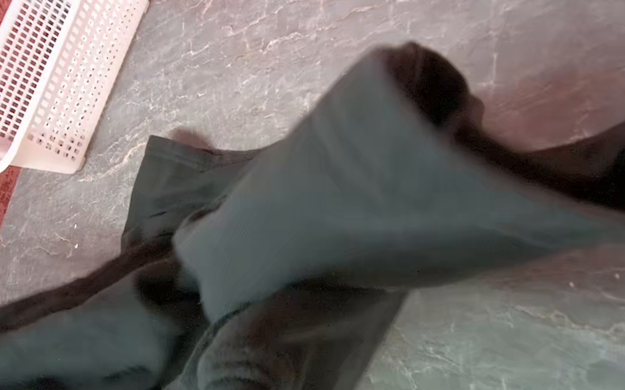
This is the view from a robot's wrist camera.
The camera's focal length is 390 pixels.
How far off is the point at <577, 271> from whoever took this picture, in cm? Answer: 24.4
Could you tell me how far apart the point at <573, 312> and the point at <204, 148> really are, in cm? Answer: 31.5
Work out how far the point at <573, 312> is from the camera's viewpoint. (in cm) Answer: 23.8
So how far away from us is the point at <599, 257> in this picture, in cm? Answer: 24.3
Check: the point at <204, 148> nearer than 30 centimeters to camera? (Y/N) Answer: N
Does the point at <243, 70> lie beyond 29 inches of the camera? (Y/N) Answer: N
